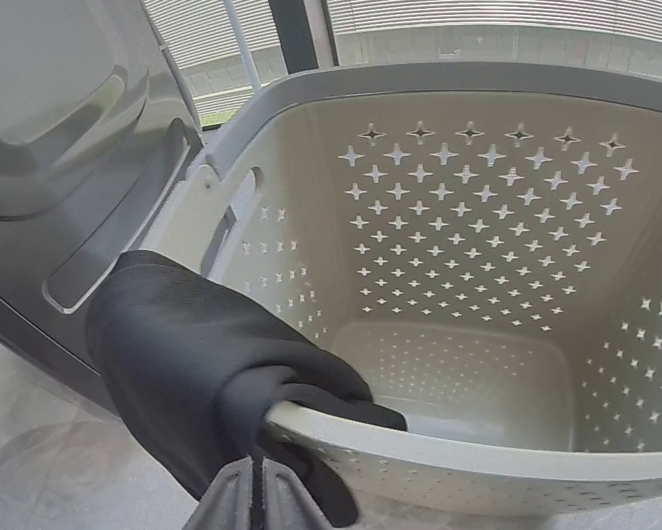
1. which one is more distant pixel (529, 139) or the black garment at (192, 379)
Pixel (529, 139).
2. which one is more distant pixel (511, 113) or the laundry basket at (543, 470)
Pixel (511, 113).
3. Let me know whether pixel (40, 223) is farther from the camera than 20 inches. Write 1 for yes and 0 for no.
0
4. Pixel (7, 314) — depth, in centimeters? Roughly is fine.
Roughly 21 centimeters.
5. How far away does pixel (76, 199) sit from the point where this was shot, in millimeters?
Roughly 276 millimeters.
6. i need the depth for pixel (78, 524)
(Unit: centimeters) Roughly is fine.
Roughly 34 centimeters.
